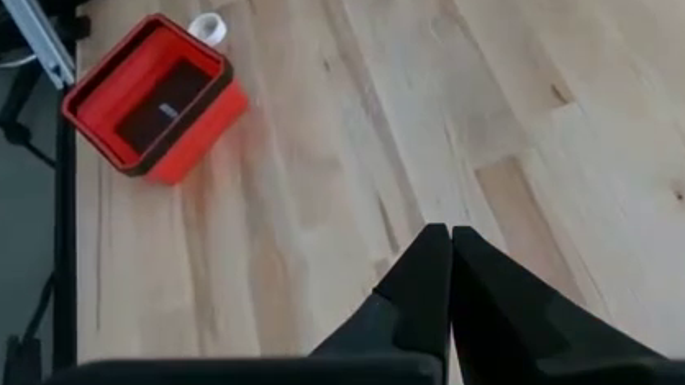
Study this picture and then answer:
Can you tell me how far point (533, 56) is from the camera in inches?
14.95

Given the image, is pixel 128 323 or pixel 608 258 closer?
pixel 608 258

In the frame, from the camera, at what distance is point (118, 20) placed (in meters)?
0.562

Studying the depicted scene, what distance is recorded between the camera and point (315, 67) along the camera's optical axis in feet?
1.468

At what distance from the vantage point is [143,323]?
40.8 centimetres

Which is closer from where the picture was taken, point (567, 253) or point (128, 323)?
point (567, 253)

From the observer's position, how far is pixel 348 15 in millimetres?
458

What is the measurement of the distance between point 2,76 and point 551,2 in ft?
6.341

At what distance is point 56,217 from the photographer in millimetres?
481

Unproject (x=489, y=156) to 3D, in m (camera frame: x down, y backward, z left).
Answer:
(-0.025, -0.362, -0.103)

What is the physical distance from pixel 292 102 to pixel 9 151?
1585mm

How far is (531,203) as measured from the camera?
0.339 metres

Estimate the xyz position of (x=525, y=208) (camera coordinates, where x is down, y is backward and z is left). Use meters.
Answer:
(0.011, -0.339, -0.121)

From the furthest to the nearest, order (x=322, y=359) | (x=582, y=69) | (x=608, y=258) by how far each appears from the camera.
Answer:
1. (x=582, y=69)
2. (x=608, y=258)
3. (x=322, y=359)

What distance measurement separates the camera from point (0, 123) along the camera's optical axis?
170.8 centimetres

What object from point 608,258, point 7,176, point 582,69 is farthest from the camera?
point 7,176

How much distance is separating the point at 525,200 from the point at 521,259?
0.040 meters

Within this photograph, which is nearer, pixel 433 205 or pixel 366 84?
pixel 433 205

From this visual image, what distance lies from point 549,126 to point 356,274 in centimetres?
16.8

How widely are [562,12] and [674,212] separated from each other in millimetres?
175

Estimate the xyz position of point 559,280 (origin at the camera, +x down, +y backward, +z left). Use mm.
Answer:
(54, -315, -133)

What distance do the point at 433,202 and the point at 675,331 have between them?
0.540ft

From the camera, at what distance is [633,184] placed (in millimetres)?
320
